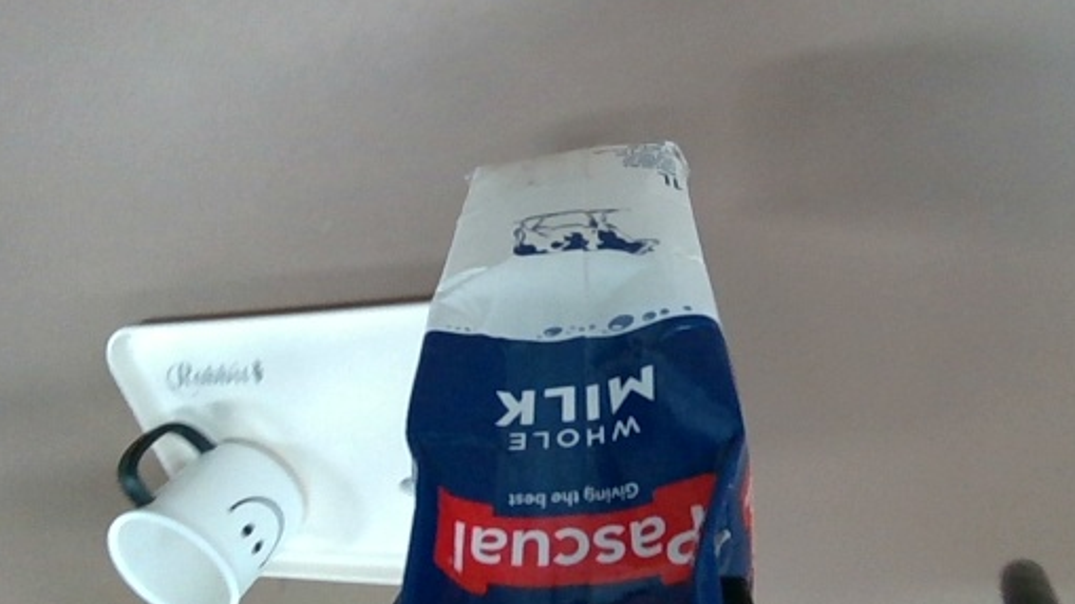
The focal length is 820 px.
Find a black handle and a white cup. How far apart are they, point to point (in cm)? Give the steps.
Black handle: at (127, 472), depth ≈ 52.0 cm
White cup: at (197, 541), depth ≈ 50.2 cm
Gap in the image plane ≈ 6.7 cm
Depth gap = 52.0 - 50.2 = 1.8 cm
Straight-line distance = sqrt(gap in the image plane^2 + depth gap^2) = sqrt(6.7^2 + 1.8^2) = 6.9 cm
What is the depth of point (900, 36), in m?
0.346
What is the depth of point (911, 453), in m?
0.443
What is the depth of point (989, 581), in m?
0.470
